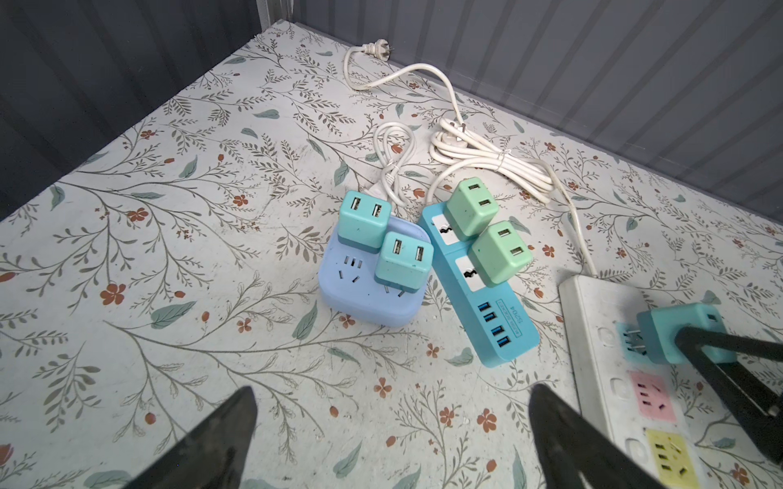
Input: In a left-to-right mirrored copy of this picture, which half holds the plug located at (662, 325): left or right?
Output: left
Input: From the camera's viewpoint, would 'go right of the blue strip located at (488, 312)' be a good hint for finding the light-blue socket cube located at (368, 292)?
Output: no
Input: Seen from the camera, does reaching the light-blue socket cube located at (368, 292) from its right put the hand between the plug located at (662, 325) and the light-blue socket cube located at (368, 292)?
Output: yes
